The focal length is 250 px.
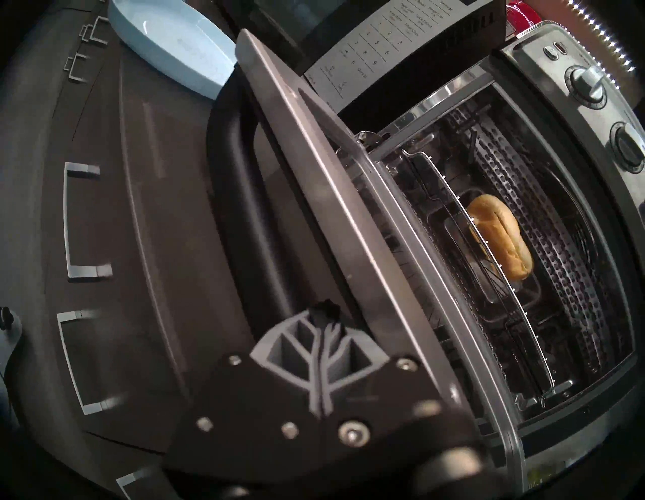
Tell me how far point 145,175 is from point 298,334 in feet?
0.345

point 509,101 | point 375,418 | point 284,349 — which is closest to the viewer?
point 375,418

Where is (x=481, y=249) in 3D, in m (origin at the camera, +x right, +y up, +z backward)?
(0.162, -0.005, -0.230)

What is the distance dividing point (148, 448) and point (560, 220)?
0.423 m

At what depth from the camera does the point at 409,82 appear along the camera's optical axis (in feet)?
0.827

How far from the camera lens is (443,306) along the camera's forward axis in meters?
0.224

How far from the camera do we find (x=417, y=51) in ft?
0.739

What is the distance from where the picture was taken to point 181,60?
149 millimetres

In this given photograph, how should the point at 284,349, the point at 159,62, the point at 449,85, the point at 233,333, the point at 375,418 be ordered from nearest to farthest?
1. the point at 375,418
2. the point at 284,349
3. the point at 233,333
4. the point at 159,62
5. the point at 449,85

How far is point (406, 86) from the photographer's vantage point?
256mm

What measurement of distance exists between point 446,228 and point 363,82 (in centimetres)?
18.3

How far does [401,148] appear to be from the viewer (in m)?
0.257

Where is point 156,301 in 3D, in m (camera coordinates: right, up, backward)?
(-0.062, -0.022, -0.088)

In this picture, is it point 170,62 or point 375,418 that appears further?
point 170,62

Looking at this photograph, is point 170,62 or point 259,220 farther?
point 170,62

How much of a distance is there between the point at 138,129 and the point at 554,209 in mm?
368

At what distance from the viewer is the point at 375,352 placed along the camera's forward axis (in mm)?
79

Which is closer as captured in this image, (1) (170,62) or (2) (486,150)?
(1) (170,62)

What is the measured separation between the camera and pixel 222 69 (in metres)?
0.243

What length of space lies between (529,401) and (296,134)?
12.43 inches

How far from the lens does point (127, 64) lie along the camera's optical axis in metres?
0.133

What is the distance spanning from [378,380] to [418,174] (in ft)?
0.770

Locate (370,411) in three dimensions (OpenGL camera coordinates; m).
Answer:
(0.012, -0.040, -0.054)
